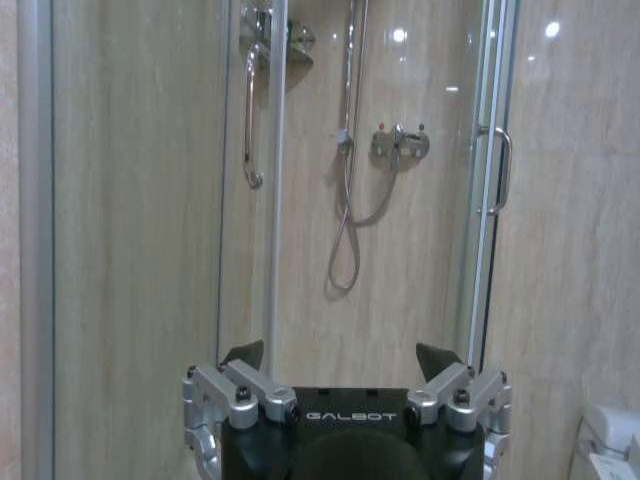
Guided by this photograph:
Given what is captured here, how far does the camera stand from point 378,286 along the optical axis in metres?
1.25

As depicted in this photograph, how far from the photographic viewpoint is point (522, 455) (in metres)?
1.14

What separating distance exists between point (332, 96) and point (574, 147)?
84.4 cm

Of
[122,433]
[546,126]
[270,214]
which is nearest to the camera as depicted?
[270,214]

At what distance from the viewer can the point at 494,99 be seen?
759 mm

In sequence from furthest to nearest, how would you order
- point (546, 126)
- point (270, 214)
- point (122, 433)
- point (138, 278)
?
point (546, 126), point (122, 433), point (138, 278), point (270, 214)

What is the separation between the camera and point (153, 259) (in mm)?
670

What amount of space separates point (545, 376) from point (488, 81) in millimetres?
800

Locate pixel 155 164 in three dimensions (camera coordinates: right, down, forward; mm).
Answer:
(-345, -118, 661)

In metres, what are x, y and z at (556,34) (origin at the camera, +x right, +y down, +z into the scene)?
(0.759, -0.510, 1.067)

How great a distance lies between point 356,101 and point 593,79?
0.77 meters

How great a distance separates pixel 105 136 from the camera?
66.2cm

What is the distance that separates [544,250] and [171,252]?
1153mm

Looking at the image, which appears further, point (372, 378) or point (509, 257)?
point (372, 378)

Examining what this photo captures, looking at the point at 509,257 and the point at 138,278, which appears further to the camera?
the point at 509,257

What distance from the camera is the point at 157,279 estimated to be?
670mm

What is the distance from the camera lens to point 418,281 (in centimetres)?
121.2

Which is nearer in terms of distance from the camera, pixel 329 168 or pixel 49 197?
pixel 49 197

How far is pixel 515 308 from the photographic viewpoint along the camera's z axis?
1136 mm

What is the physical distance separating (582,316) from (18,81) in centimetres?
153.9

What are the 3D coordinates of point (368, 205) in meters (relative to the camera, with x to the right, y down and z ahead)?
(0.167, -0.105, 1.253)

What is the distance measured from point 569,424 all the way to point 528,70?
0.91 meters

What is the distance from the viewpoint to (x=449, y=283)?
117.8 cm
